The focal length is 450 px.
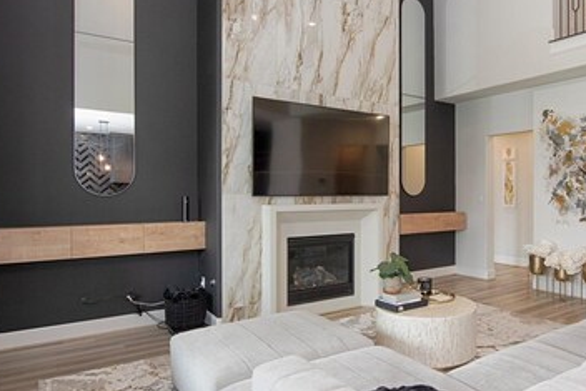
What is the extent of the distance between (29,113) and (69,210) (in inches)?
33.4

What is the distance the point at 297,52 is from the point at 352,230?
2028mm

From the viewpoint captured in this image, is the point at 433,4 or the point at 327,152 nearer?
the point at 327,152

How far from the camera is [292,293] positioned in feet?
15.8

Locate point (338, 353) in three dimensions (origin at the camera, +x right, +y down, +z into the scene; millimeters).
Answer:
(261, 848, 2410)

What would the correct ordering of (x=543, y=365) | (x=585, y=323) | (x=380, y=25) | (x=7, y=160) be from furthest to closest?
(x=380, y=25)
(x=7, y=160)
(x=585, y=323)
(x=543, y=365)

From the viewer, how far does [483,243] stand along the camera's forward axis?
6.29m

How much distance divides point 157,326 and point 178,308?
0.38 metres

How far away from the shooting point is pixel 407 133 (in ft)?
20.8

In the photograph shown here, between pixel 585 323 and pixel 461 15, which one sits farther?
pixel 461 15

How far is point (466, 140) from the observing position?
6.59 m

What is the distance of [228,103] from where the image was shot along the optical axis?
437 centimetres

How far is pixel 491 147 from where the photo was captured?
6.30 metres

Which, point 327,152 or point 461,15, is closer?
point 327,152

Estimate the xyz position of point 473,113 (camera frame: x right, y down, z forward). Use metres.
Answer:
(2.76, -1.24, 6.49)

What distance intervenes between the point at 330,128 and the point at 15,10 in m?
2.80

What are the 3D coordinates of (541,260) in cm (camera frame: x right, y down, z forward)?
(307, 80, 510)

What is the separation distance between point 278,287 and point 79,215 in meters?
1.87

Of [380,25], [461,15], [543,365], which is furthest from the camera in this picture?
[461,15]

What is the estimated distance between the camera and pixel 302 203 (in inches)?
186

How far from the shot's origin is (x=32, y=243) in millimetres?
4105

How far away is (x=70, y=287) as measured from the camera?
4376 millimetres

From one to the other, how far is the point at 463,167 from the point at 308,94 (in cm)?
313
